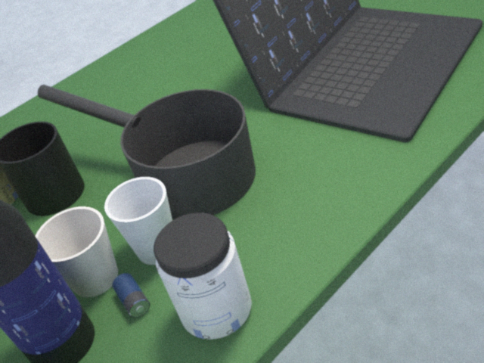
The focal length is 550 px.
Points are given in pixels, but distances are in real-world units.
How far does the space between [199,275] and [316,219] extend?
0.725ft

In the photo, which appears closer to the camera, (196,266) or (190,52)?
(196,266)

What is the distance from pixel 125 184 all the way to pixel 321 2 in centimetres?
51.7

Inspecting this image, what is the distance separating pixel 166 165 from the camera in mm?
817

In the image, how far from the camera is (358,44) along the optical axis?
95.2 cm

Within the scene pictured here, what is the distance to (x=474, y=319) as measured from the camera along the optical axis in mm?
1383

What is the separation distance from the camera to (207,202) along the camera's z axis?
708mm

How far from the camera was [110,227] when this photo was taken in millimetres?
747

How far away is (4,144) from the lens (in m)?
0.777

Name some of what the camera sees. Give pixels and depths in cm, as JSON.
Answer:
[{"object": "mug", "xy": [41, 172], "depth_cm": 74.2}, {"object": "cup", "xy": [136, 206], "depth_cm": 68.4}]

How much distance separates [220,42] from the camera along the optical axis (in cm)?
107.6

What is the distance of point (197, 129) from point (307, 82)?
0.669 feet

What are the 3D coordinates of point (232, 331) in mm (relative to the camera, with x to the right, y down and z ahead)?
(-10, 159, 581)

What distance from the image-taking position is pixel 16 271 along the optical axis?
49.6cm

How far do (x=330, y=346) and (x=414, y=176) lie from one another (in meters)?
0.816

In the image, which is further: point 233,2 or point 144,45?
point 144,45

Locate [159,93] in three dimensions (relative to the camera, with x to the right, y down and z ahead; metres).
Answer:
(-0.147, -0.158, 0.979)

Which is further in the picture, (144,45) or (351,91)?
(144,45)
